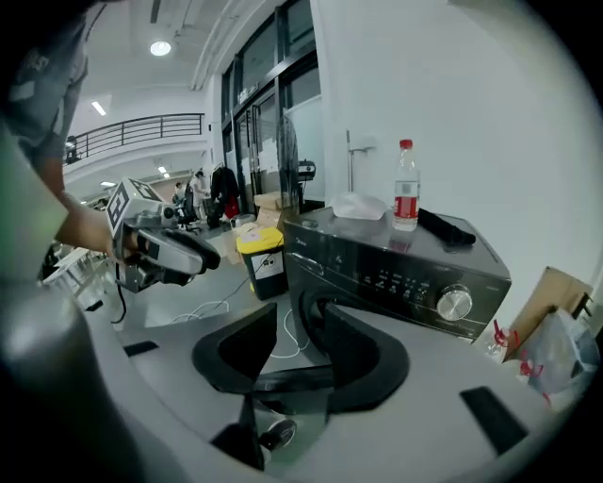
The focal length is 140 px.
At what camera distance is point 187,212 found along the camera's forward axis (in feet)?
9.652

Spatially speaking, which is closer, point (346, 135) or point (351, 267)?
point (351, 267)

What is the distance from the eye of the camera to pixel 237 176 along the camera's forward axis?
119.02 inches

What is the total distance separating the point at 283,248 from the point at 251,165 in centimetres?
214.4

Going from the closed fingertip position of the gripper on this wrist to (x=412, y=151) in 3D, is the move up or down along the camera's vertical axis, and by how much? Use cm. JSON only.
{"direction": "up", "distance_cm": 26.2}

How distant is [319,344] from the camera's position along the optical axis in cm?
56.2

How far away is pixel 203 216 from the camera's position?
13.345ft

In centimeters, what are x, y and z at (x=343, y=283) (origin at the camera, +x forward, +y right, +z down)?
(35.0, 10.8, 11.3)

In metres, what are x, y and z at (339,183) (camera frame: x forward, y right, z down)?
(1.055, 0.299, -0.435)

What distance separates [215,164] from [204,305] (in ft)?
12.526

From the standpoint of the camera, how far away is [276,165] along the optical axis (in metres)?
2.008

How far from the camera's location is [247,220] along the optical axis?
1.803m

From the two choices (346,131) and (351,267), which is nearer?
(351,267)

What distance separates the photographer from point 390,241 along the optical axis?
0.275 metres

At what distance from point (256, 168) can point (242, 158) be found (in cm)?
78.2

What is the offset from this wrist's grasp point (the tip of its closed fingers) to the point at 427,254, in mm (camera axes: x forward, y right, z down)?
(103, 235, -26)

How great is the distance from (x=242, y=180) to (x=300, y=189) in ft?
8.245

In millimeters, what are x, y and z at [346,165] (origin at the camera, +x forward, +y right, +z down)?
(969, 333, -547)

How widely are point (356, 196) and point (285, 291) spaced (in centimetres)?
110.3

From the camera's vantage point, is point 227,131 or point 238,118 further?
point 227,131

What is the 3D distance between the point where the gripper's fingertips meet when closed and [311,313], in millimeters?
476

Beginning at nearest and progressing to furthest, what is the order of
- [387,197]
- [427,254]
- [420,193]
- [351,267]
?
[427,254] → [351,267] → [420,193] → [387,197]

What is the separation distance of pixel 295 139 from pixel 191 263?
1.981 meters

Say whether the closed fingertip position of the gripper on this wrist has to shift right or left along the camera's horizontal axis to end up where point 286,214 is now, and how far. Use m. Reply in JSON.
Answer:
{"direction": "left", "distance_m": 0.152}

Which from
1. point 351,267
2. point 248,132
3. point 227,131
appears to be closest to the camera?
point 351,267

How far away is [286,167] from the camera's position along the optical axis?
996 millimetres

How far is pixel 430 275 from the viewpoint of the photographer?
0.636 feet
